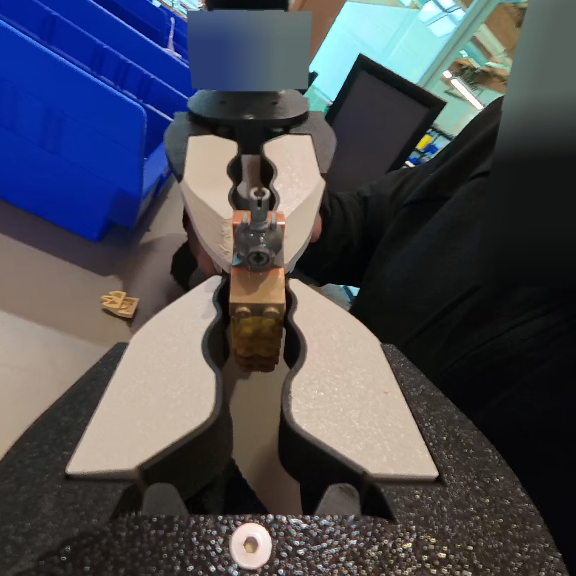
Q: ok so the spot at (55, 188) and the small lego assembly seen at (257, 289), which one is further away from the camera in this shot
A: spot at (55, 188)
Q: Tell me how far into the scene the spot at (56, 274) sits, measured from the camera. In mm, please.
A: 196
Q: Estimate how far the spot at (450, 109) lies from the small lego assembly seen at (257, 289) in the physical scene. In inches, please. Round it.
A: 213
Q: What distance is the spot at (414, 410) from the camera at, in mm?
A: 75
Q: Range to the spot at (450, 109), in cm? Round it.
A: 466
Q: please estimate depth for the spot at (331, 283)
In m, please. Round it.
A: 0.41
